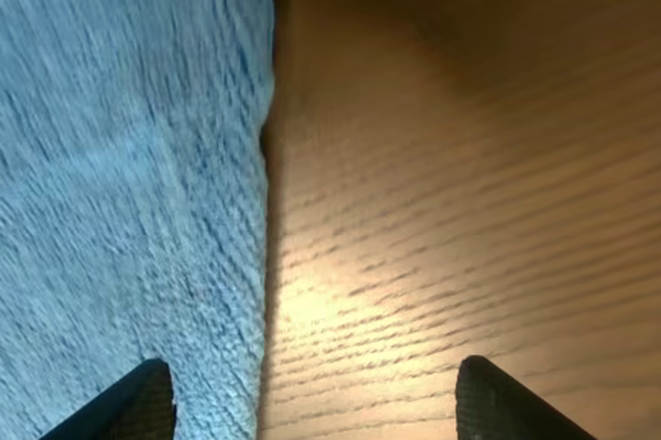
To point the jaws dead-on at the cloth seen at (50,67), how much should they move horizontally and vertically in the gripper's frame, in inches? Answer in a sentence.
To center the cloth seen at (50,67) on the tool axis, the gripper moves 3.0 in to the left and 2.0 in up.
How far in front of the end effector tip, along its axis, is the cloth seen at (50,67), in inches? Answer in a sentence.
In the gripper's forward direction, the gap from the tips to the cloth seen at (50,67) measures 3.0 in.
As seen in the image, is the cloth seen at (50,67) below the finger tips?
No.
